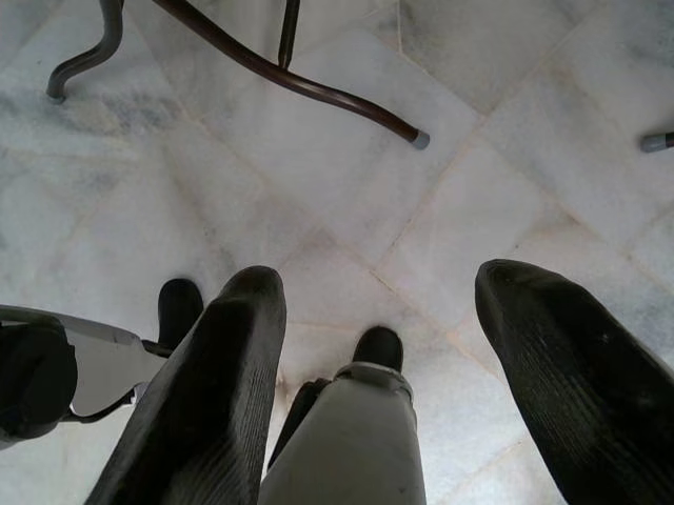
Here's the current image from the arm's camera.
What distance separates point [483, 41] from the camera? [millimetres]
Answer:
about 657 millimetres
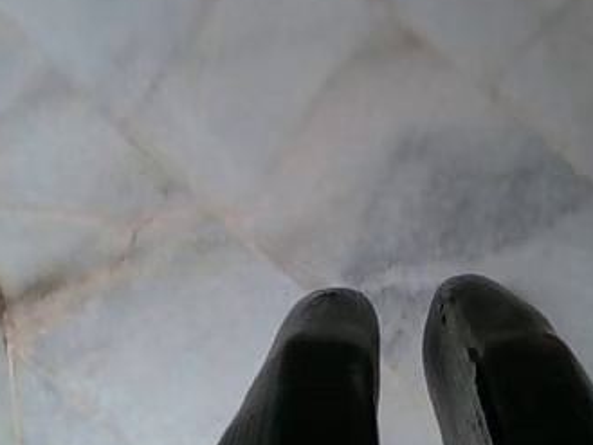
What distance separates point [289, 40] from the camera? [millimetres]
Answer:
about 720 millimetres
